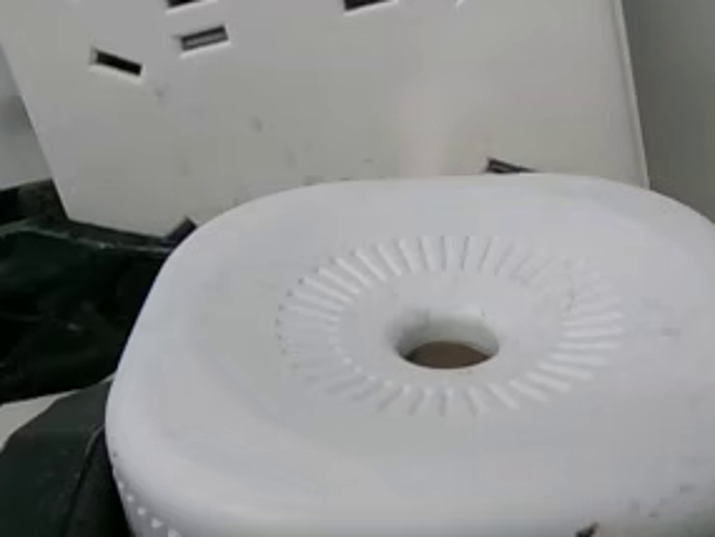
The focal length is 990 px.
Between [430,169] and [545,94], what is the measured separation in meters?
0.018

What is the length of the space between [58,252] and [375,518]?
3.73 inches

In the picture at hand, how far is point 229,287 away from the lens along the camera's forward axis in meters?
0.090

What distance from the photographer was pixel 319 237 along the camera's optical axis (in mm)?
98

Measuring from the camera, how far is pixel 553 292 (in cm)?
8.7

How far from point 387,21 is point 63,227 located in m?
0.059

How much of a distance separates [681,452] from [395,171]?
0.252ft

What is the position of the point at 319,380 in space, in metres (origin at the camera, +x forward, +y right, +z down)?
(0.076, -0.003, 0.009)

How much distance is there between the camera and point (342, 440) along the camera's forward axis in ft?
0.225

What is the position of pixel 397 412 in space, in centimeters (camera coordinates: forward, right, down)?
(7.2, 0.3, 1.1)

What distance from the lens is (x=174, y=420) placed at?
0.234ft

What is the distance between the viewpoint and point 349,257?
0.312 feet

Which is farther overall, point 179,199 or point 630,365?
point 179,199

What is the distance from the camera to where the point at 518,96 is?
129mm

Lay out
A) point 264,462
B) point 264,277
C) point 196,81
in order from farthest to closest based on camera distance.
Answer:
point 196,81 → point 264,277 → point 264,462

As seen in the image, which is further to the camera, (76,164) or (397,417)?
(76,164)

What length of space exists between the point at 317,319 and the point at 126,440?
21mm

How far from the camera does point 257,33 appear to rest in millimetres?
133

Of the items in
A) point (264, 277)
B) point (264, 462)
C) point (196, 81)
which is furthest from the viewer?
point (196, 81)

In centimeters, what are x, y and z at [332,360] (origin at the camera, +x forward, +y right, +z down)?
(7.9, -0.2, 0.8)

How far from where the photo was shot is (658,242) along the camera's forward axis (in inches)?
3.63

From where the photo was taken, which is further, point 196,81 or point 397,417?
point 196,81
